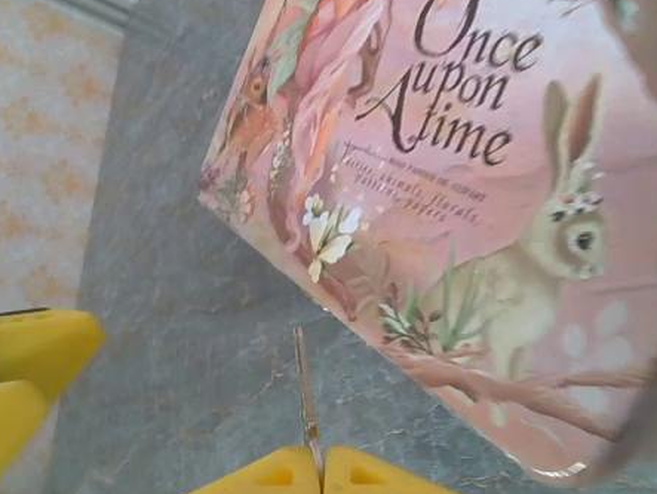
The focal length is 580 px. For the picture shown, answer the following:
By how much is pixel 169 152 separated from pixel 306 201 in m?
0.385

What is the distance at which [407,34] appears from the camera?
0.685 feet

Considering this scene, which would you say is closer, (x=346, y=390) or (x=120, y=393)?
(x=346, y=390)

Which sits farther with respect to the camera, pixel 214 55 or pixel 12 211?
pixel 12 211

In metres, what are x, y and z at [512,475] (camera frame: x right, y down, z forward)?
(0.075, 0.093, 0.234)

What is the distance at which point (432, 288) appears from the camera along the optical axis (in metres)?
0.177

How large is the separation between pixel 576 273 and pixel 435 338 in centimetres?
4.6

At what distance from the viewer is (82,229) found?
2.602 ft

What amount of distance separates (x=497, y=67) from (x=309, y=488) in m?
0.140

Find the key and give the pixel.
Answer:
(306, 386)

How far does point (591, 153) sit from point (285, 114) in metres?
0.147

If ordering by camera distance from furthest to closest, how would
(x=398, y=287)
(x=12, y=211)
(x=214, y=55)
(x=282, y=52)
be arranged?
(x=12, y=211)
(x=214, y=55)
(x=282, y=52)
(x=398, y=287)

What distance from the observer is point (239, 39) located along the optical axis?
1.678 feet

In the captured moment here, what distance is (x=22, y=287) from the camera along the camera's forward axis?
2.420 feet

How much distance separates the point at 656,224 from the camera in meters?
0.130

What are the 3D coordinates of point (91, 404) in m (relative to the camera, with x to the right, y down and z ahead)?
(-0.254, 0.168, 0.613)

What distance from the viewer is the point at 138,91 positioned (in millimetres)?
696

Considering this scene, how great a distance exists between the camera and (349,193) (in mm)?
216
